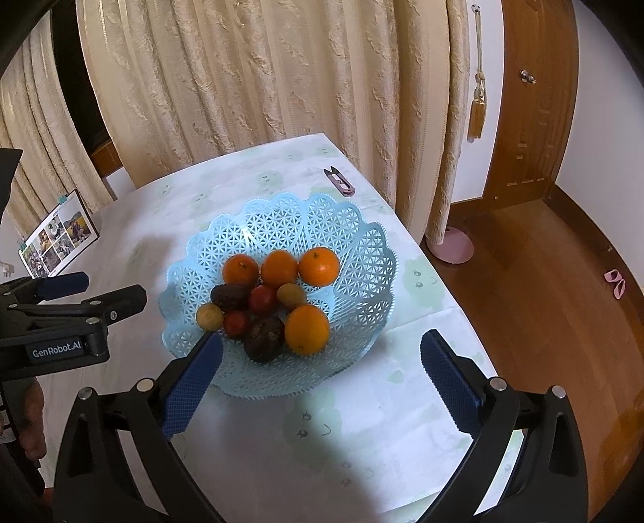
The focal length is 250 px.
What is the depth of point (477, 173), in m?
1.093
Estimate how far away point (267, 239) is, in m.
0.280
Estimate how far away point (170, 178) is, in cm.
48.6
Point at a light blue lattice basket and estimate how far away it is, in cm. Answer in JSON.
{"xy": [358, 304], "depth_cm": 21.0}
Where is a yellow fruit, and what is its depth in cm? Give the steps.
Location: (307, 331)
Edges: (285, 329), (329, 329)
Apparent size = 329 - 285 = 44 px
Real size ≈ 3.4 cm
Distance from the camera = focal length * real size / apparent size = 250 * 3.4 / 44 = 19.3 cm
